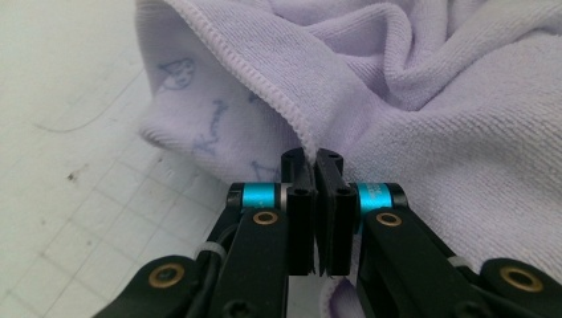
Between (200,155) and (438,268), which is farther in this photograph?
(200,155)

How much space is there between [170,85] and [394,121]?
0.107 meters

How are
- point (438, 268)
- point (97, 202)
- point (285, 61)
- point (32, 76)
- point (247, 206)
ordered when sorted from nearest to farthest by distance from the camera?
1. point (438, 268)
2. point (247, 206)
3. point (285, 61)
4. point (97, 202)
5. point (32, 76)

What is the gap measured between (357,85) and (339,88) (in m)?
0.022

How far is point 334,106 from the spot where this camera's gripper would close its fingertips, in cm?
3.5

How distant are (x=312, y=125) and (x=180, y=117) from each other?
0.065 meters

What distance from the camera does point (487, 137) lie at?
0.304ft

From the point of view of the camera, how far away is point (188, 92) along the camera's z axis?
141mm

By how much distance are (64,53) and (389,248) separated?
25.8 cm

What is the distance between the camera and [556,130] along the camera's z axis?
0.277ft

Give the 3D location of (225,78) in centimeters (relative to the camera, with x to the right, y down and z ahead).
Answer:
(-2.5, -3.7, 13.4)

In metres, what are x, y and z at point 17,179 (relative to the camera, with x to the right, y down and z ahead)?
(-0.152, 0.012, 0.166)

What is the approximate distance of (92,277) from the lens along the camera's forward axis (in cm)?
13.8

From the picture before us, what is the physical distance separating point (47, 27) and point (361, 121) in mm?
257

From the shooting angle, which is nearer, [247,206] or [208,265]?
[208,265]

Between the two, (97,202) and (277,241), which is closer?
(277,241)

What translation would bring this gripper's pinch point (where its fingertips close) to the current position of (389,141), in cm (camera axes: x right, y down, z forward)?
(3.3, -1.3, 0.2)

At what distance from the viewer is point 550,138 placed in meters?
0.084

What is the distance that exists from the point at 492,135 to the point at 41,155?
22.8 centimetres

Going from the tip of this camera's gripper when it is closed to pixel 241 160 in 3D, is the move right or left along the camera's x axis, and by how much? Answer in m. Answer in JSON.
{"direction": "left", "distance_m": 0.028}

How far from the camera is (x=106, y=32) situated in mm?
221

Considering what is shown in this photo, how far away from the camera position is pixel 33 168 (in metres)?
0.168

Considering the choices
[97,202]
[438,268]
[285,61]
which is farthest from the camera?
[97,202]

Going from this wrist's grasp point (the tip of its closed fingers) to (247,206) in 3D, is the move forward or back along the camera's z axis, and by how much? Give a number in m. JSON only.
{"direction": "back", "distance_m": 0.028}

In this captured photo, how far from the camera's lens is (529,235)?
0.086 m

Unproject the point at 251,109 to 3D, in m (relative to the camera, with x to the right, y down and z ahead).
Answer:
(-0.013, -0.022, 0.132)

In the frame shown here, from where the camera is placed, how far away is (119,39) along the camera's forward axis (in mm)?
216
